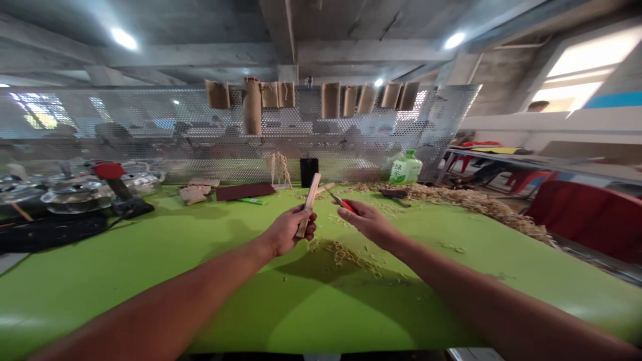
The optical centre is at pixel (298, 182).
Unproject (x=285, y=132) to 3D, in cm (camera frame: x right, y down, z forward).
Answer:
(-38.6, -201.0, 479.5)

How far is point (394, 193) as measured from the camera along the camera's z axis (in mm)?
596

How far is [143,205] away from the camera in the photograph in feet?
1.715

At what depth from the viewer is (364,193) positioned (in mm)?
644

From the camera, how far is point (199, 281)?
0.223 metres

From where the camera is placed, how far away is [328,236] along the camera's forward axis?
15.59 inches

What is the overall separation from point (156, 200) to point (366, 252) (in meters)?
0.765

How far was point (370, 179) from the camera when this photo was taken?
79.7 centimetres

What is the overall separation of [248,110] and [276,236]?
1.789ft

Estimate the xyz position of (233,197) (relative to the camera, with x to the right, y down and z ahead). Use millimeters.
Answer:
(-254, 74, 627)

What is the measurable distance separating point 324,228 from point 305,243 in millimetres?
77

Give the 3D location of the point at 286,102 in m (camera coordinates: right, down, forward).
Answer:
(-0.040, -0.380, 0.565)

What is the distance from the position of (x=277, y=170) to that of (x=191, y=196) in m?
0.357

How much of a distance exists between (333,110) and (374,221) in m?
0.543

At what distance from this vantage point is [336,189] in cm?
68.7

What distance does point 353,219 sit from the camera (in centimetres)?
28.5

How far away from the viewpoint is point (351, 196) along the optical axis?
2.072 feet
